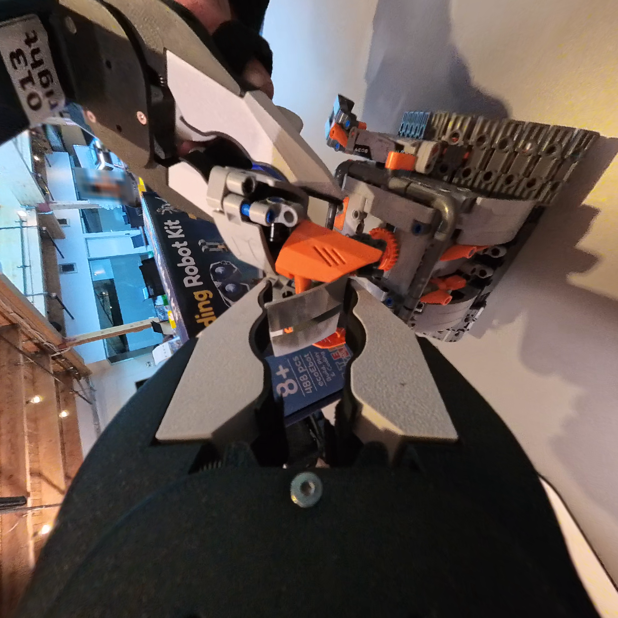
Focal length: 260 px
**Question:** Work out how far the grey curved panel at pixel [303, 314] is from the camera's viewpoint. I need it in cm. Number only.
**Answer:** 11.6

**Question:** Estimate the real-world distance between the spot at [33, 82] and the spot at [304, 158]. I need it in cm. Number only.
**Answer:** 13.5

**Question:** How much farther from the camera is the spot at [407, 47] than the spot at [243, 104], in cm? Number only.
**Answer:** 11.4

